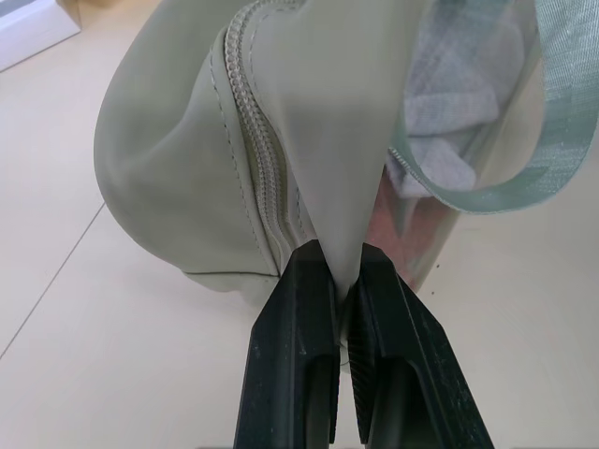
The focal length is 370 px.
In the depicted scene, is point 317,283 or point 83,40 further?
point 83,40

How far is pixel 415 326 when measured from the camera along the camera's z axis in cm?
6.4

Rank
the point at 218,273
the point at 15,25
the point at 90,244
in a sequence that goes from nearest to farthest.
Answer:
the point at 218,273 → the point at 90,244 → the point at 15,25

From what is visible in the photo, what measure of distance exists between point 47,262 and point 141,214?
22.0 cm

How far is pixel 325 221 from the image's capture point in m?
0.07

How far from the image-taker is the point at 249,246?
120mm

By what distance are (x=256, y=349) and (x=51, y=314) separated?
255 millimetres

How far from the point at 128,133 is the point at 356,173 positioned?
68mm

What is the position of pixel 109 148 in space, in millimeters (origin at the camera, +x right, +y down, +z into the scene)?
(-53, -22, 103)

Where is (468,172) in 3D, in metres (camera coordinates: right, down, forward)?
(0.087, -0.027, 0.189)

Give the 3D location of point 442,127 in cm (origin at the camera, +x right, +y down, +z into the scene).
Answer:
(7.3, -5.0, 18.8)

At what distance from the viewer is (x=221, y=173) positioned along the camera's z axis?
0.09 meters

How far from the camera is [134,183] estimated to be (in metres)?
0.10

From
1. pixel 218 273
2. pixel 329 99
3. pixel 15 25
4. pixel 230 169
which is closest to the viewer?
pixel 329 99

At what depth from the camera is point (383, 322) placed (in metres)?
0.06

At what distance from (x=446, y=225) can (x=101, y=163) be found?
6.63 inches

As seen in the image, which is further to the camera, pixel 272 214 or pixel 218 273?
pixel 218 273

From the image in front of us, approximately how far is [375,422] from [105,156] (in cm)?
9.6

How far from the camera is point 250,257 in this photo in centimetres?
12.6

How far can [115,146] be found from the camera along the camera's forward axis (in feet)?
0.34

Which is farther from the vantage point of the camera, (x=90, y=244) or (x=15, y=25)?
(x=15, y=25)

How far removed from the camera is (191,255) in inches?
4.97
